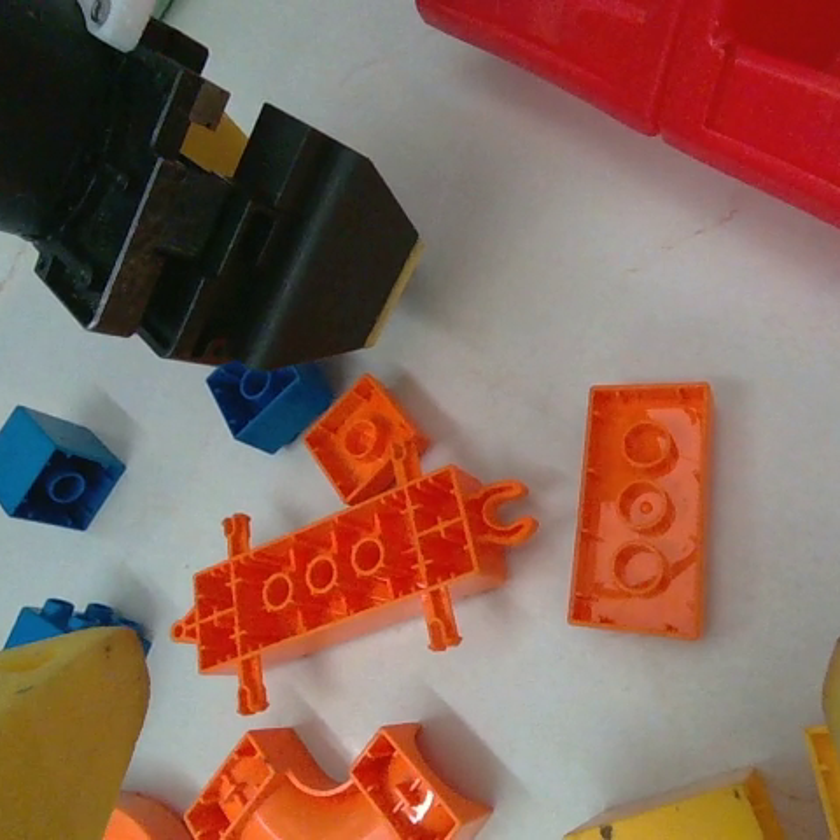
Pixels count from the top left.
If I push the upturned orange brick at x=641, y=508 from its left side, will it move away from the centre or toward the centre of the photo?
away from the centre
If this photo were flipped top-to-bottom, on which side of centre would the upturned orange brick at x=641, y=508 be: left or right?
right
